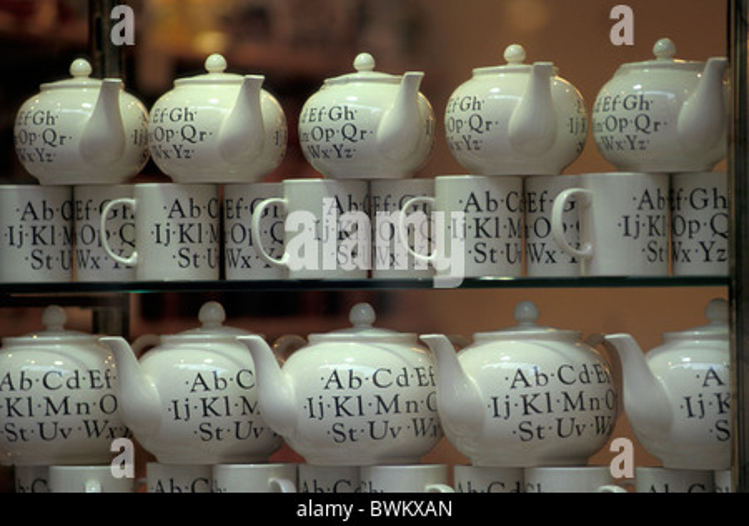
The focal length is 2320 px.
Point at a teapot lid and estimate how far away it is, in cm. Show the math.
Pixel: (365, 330)
Endpoints: (310, 335), (416, 337)
Size in pixels = √((416 - 310)² + (337 - 335)²) = 106 px
Actual size ≈ 10.5 cm
Depth = focal length · actual size / size in pixels = 2320 · 10.5 / 106 = 229.8 cm
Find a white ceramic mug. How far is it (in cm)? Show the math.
Pixel: (618, 223)
Endpoints: (553, 208), (668, 235)
Size in pixels = √((668 - 553)² + (235 - 208)²) = 118 px
Actual size ≈ 11.3 cm
Depth = focal length · actual size / size in pixels = 2320 · 11.3 / 118 = 222.2 cm
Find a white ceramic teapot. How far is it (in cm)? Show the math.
Pixel: (352, 395)
Endpoints: (258, 380), (436, 410)
Size in pixels = √((436 - 258)² + (410 - 380)²) = 181 px
Actual size ≈ 17.5 cm
Depth = focal length · actual size / size in pixels = 2320 · 17.5 / 181 = 224.3 cm
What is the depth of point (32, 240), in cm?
236.9
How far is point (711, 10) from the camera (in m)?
2.268
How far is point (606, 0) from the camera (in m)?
2.383
